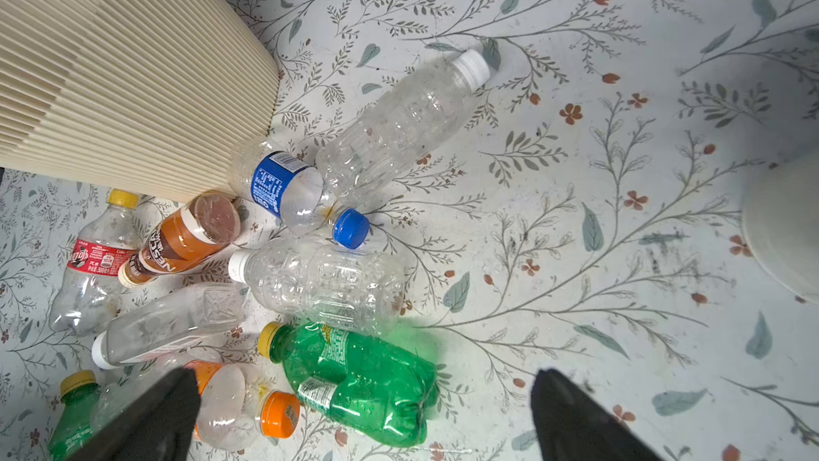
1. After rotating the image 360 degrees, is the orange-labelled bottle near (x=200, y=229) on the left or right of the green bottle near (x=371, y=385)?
left
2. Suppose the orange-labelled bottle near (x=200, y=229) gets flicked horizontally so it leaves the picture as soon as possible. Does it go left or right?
left
